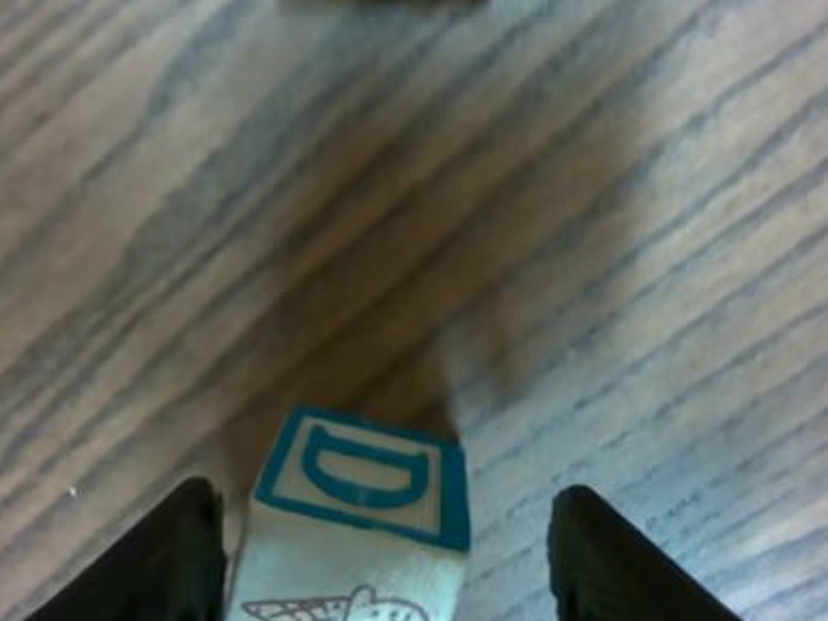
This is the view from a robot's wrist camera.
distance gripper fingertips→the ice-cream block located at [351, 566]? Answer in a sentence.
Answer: The gap from the gripper tips to the ice-cream block located at [351, 566] is around 0.4 in.
